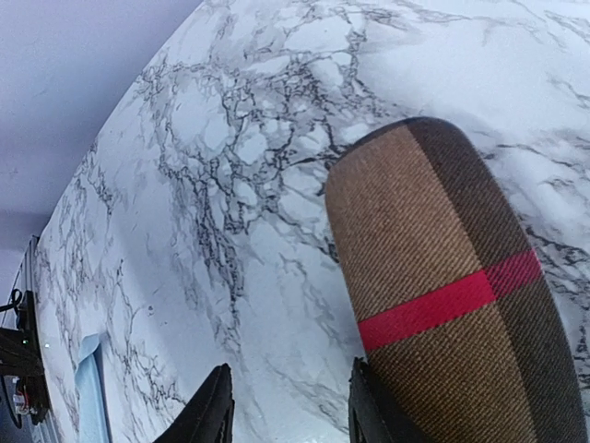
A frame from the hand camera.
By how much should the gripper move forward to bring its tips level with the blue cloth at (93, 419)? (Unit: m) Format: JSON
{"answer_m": 0.039}

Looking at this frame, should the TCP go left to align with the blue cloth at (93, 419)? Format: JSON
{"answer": true}

